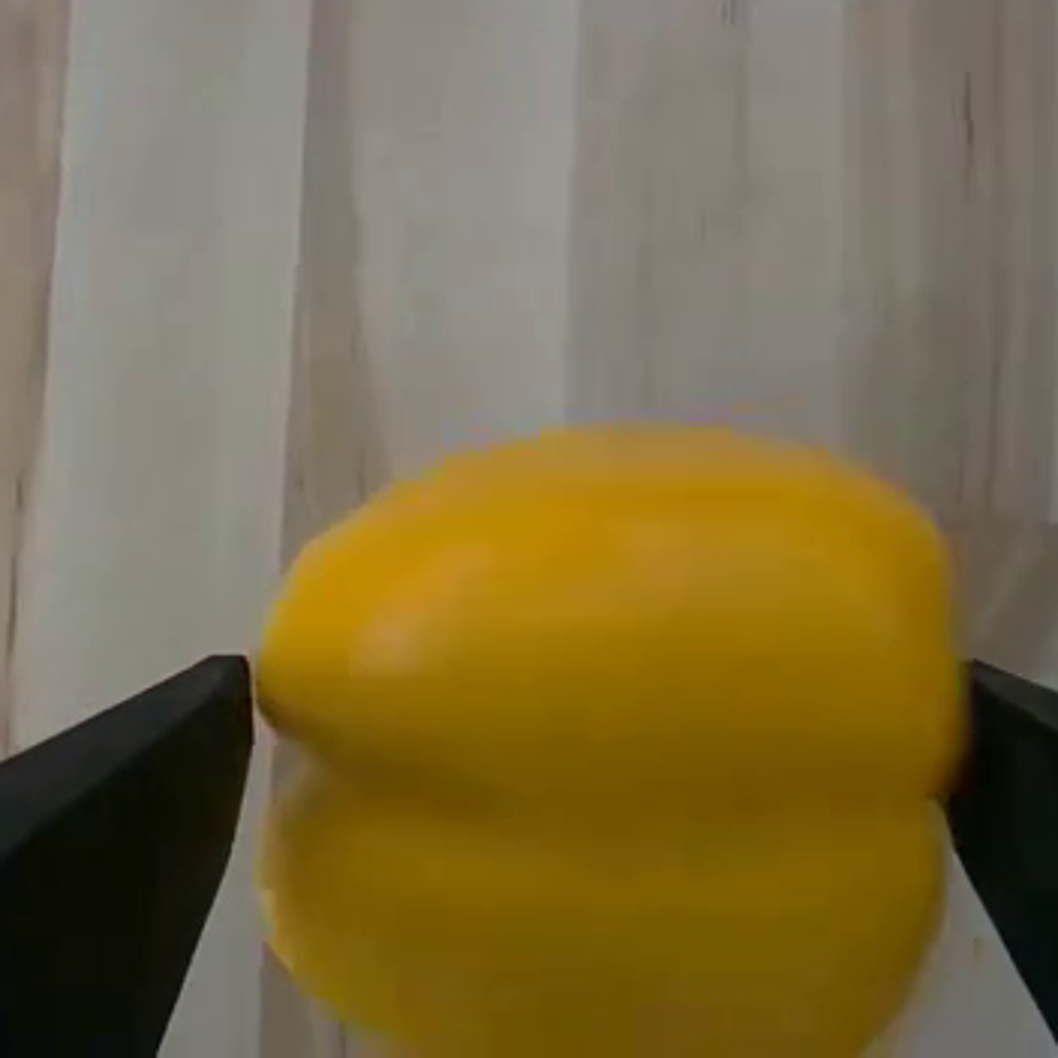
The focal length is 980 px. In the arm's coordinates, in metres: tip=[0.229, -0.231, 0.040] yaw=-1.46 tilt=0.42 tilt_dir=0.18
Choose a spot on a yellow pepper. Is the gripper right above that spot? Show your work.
Yellow pepper: pixel (608, 668)
Spot straight below the gripper: (591, 695)
Offset right in the picture ≈ 0.001 m
Offset up in the picture ≈ 0.005 m
Picture right, in the arm's axes = (cos(yaw), sin(yaw)) = (cos(-1.46), sin(-1.46)) = (0.111, -0.994)
Picture up, in the arm's axes = (-sin(yaw), cos(yaw)) = (0.994, 0.111)
Move = offset right × picture right + offset up × picture up = 0.001 × (0.111, -0.994) + 0.005 × (0.994, 0.111) = (0.005, 0.000) m
Target = tip + move = (0.229, -0.231) + (0.005, 0.000) = (0.234, -0.231) m
Distance to move = √(0.005² + 0.000²) = 0.005 m
Lined up (within 0.02 m)? 0.005 < 0.02, so yes
